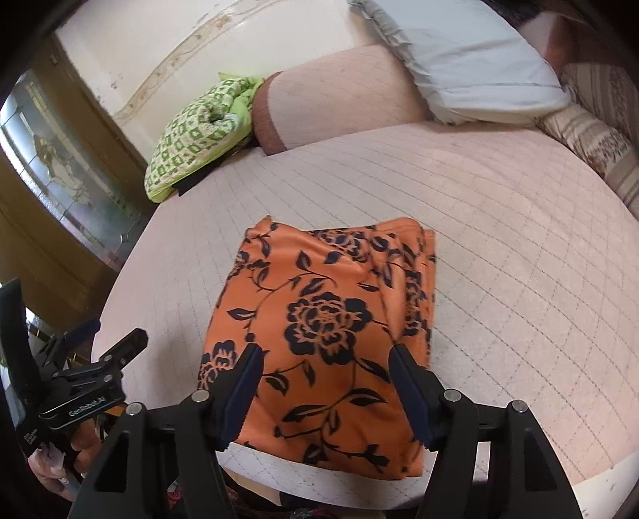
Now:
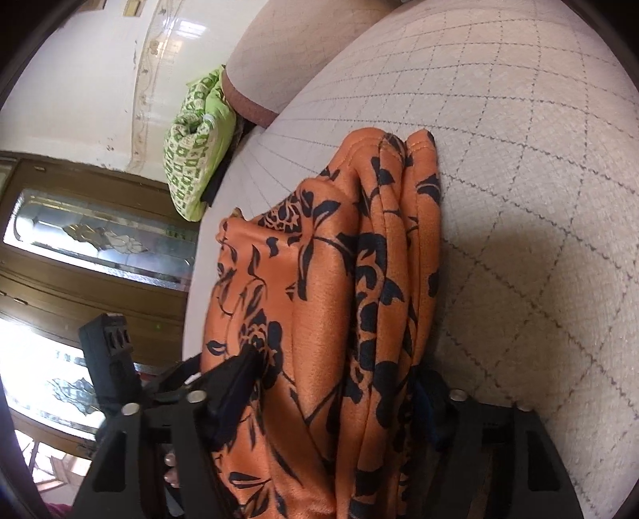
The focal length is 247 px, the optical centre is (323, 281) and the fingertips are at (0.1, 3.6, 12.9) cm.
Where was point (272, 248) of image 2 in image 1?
[330, 258]
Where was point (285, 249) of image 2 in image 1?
[347, 262]
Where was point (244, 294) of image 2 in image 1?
[296, 280]
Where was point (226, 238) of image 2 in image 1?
[269, 235]
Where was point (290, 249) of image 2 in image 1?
[352, 264]
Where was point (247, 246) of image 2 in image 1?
[292, 249]
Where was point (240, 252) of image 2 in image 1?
[277, 251]
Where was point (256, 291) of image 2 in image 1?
[314, 281]
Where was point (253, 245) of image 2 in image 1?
[301, 250]
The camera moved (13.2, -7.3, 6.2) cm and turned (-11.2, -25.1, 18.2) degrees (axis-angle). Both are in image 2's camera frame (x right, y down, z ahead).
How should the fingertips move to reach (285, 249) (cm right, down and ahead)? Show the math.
In image 1: (347, 262)
Lens distortion: small
Corrected for the turn = (347, 262) rotated by (11.2, 25.1, -18.2) degrees = (453, 178)
Shift in x = 453 - 285 = 168 px
Pixels from centre = 453 - 323 = 130 px
Depth = (focal length * move right - pixels from centre * move ahead) / shift = (247 * 13.2 - 130 * 6.2) / 168 = (3260.4 - 806) / 168 = 2454.4 / 168 = 14.6 cm
Right of the camera = (x - centre x) * depth / focal length = (285 - 323) * 14.6 / 247 = -2.2 cm
Down from the camera = (y - centre y) * depth / focal length = (249 - 281) * 14.6 / 247 = -1.9 cm
Offset = (right, down, depth) - fingertips = (-2.2, -1.9, 14.6) - (0.1, 3.6, 12.9) = (-2.3, -5.5, 1.7) cm
Would the fingertips close on that exact spot? no
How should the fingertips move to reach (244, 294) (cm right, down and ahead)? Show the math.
In image 1: (296, 280)
Lens distortion: small
Corrected for the turn = (296, 280) rotated by (11.2, 25.1, -18.2) degrees = (399, 221)
Shift in x = 399 - 244 = 155 px
Pixels from centre = 399 - 323 = 76 px
Depth = (focal length * move right - pixels from centre * move ahead) / shift = (247 * 13.2 - 76 * 6.2) / 155 = (3260.4 - 471.2) / 155 = 2789.2 / 155 = 18.0 cm
Right of the camera: about -6.0 cm
Down from the camera: about 1.0 cm
Offset = (right, down, depth) - fingertips = (-6.0, 1.0, 18.0) - (0.1, 3.6, 12.9) = (-6.1, -2.6, 5.1) cm
Would the fingertips close on that exact spot? no
